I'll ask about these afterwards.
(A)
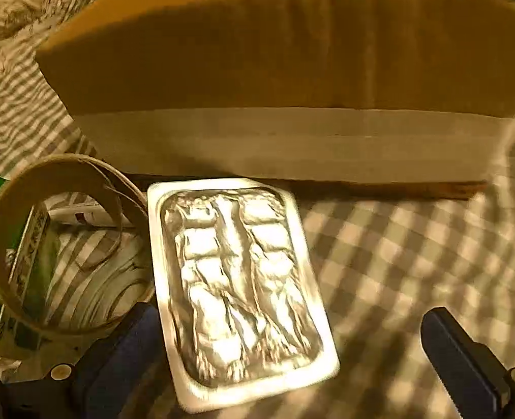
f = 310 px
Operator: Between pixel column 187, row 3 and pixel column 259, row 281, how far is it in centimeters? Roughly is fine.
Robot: roughly 10 cm
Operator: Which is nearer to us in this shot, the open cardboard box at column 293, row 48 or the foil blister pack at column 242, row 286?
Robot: the open cardboard box
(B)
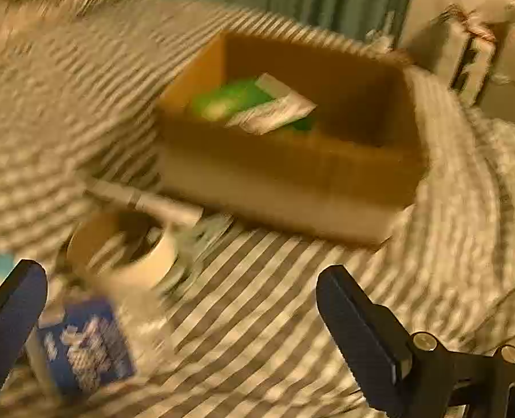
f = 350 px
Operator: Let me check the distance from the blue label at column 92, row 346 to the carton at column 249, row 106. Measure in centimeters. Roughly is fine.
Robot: roughly 24 cm
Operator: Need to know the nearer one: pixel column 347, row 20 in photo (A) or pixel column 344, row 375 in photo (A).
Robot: pixel column 347, row 20 in photo (A)
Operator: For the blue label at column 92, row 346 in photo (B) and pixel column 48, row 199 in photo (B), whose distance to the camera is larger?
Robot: pixel column 48, row 199 in photo (B)
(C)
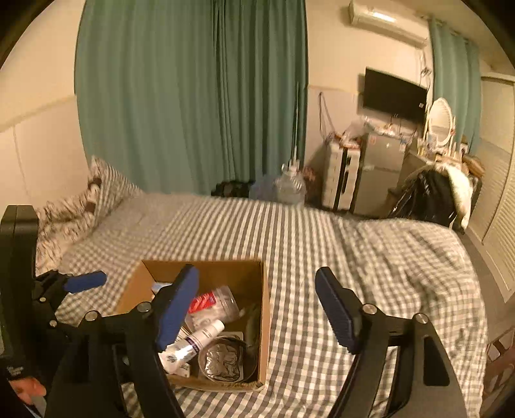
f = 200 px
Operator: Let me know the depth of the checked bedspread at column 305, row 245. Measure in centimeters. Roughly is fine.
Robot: roughly 47 cm
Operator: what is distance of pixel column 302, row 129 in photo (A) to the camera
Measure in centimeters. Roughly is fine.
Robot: roughly 12 cm
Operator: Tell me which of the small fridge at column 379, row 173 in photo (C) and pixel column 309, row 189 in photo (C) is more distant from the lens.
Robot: pixel column 309, row 189 in photo (C)
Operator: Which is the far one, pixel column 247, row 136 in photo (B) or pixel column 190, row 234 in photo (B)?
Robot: pixel column 190, row 234 in photo (B)
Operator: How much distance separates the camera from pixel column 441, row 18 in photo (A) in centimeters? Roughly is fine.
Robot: roughly 7 cm
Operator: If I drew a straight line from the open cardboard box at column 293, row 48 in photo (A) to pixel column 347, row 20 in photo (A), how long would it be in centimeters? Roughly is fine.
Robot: roughly 2 cm
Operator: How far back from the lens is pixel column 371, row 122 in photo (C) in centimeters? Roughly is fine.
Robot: roughly 155 cm
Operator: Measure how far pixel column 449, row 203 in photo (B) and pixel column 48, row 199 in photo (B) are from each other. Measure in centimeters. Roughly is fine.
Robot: roughly 44 cm
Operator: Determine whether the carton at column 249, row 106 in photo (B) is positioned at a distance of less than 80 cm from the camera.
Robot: yes
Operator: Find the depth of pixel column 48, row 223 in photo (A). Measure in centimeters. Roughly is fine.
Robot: roughly 18 cm
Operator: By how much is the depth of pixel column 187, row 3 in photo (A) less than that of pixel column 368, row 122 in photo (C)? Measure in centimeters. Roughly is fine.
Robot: 144 cm
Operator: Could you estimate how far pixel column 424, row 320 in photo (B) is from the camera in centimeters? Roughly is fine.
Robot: roughly 29 cm
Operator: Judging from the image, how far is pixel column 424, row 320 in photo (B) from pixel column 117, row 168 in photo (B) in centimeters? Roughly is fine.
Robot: roughly 35 cm
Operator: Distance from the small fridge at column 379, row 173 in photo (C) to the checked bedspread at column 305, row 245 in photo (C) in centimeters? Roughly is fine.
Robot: roughly 148 cm
